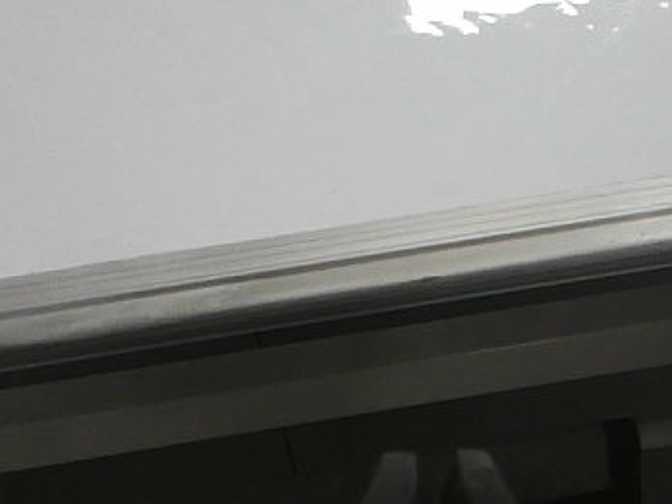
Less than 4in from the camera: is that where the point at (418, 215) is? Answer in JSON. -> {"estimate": false}
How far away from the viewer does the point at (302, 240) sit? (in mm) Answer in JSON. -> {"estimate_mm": 243}
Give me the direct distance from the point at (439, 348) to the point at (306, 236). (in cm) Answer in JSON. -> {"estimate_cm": 5.0}
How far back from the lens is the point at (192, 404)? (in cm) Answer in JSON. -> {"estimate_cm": 27.1}
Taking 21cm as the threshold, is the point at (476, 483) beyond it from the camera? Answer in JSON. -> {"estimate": false}
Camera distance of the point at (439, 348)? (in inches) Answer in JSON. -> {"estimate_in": 10.2}
